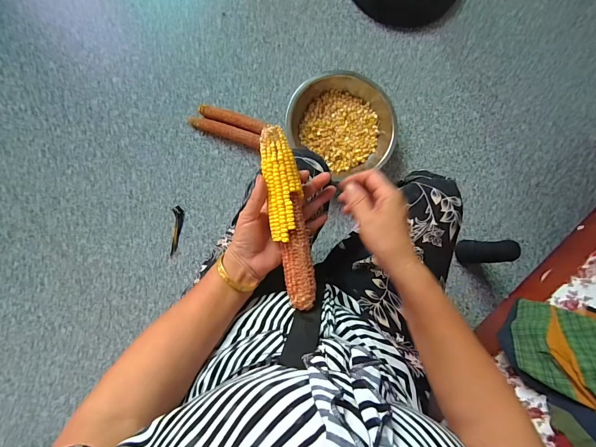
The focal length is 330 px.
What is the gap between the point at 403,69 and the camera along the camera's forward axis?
93.7cm

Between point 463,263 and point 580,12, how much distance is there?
2.835 feet

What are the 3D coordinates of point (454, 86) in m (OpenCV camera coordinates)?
(0.446, -0.390, 0.950)

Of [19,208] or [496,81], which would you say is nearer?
[19,208]

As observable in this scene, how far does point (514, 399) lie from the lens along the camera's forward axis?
1.003 feet

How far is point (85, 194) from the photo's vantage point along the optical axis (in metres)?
0.81

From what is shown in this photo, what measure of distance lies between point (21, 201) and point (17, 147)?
0.431 feet

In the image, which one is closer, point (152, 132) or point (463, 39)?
point (152, 132)

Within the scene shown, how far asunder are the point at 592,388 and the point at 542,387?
0.08 meters

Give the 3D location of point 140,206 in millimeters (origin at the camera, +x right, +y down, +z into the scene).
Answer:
(-390, -42, 827)

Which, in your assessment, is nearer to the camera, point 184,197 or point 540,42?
point 184,197

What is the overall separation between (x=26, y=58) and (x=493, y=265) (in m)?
1.34

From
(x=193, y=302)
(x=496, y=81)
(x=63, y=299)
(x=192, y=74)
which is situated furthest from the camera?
(x=496, y=81)

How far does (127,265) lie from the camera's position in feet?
2.66

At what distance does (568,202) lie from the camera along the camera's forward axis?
966 millimetres

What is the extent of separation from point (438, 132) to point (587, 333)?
60.5 cm

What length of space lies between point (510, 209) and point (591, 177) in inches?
11.31

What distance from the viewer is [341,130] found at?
874mm

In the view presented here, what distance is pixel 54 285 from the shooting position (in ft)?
2.58

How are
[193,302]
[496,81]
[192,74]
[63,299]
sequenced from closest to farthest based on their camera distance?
[193,302]
[63,299]
[192,74]
[496,81]

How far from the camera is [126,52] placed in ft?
2.81

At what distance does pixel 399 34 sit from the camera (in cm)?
94.5

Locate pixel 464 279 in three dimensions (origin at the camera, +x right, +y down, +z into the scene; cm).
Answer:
(45.8, 15.4, 91.1)
